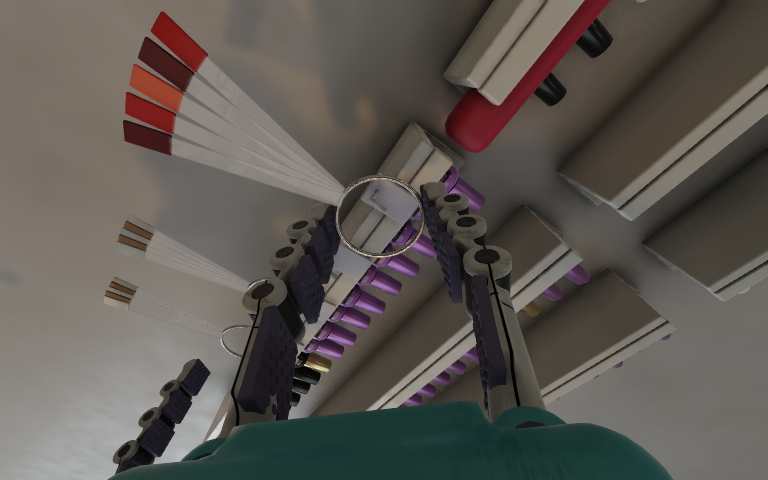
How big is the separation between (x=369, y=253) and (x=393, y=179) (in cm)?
4.7

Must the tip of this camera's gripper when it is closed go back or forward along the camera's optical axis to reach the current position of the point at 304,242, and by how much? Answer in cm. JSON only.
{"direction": "back", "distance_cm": 2.5}

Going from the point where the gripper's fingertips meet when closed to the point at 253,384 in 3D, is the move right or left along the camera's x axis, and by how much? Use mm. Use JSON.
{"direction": "left", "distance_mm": 29}

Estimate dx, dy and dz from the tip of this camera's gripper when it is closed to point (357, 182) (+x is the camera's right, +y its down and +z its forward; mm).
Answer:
(-11, -22, -4)

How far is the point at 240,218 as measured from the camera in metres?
0.329

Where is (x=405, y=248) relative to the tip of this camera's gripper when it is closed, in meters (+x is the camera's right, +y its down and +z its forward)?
(0.015, 0.013, 0.016)

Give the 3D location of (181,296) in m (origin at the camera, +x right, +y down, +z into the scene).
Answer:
(-0.278, 0.077, 0.390)

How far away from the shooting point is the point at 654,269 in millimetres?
370

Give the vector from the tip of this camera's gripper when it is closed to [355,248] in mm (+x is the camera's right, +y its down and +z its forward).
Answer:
(-14, 13, 16)

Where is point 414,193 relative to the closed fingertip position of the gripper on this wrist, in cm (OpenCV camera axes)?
(1.8, -1.7, -0.1)

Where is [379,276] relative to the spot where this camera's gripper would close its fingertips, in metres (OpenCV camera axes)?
(-0.002, 0.047, 0.157)

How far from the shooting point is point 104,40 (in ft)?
0.795

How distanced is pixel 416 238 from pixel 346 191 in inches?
1.87

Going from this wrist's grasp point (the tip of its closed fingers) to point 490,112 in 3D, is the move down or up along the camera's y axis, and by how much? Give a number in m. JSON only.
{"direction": "up", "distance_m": 0.084}

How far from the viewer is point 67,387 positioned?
496 millimetres

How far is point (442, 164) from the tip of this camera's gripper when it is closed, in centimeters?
9.0

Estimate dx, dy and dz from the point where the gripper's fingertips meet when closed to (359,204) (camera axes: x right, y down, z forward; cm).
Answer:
(-2.3, -2.9, 14.3)

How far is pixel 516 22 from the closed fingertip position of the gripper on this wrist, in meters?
0.147

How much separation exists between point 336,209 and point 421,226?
0.048 meters

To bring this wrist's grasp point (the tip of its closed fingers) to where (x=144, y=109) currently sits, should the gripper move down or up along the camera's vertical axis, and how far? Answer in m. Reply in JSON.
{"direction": "up", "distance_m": 0.050}
